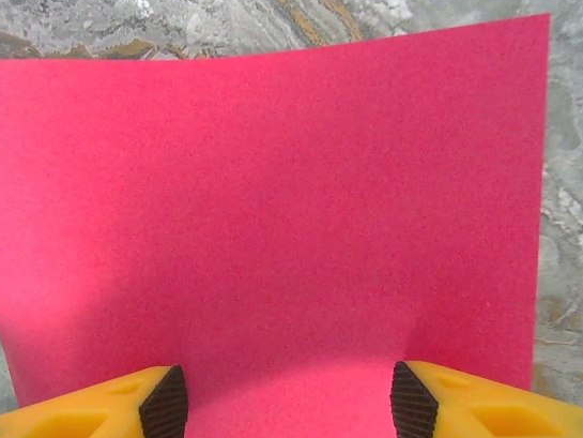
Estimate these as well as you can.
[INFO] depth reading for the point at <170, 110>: 10.3 cm
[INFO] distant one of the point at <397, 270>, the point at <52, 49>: the point at <52, 49>
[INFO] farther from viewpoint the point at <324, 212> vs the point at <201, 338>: the point at <201, 338>
